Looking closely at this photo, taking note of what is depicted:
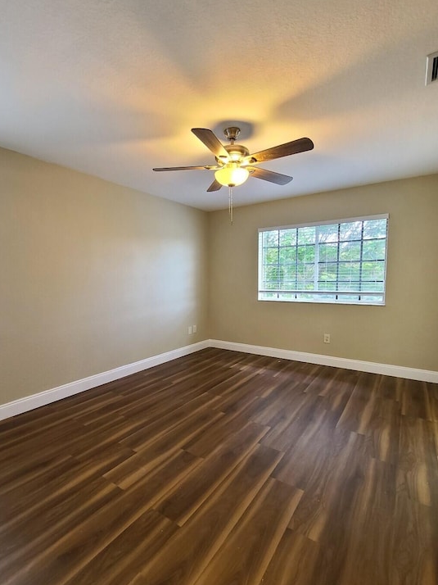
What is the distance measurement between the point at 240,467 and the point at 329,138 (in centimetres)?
270

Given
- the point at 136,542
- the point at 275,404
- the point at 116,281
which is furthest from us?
the point at 116,281

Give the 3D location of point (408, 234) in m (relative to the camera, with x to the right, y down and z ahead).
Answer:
(2.28, -0.68, 3.71)

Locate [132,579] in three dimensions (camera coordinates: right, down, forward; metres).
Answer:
(-0.38, 1.25, 1.18)

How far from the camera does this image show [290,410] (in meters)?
2.82

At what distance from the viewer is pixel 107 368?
11.6 feet

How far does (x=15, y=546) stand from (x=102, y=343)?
2.30 m

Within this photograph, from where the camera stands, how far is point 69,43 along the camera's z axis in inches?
58.5

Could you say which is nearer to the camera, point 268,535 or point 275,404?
point 268,535

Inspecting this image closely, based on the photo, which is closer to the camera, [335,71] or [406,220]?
[335,71]

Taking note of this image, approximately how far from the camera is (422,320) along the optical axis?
12.0 ft

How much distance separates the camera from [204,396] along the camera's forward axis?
3.12 meters

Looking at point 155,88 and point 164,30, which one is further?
point 155,88

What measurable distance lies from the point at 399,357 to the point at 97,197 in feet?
13.8

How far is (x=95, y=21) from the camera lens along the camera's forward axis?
1377 mm

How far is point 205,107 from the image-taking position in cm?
207

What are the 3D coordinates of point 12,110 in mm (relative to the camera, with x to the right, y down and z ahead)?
(-1461, -1278, 2040)

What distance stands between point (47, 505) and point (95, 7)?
2531 mm

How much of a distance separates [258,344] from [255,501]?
10.5 ft

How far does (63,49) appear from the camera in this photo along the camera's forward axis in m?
1.53

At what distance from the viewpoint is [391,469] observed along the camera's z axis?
6.54 feet

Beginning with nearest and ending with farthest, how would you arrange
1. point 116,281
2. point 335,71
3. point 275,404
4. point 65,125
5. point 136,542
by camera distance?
point 136,542
point 335,71
point 65,125
point 275,404
point 116,281

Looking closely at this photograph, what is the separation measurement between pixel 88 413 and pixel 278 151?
2.81m
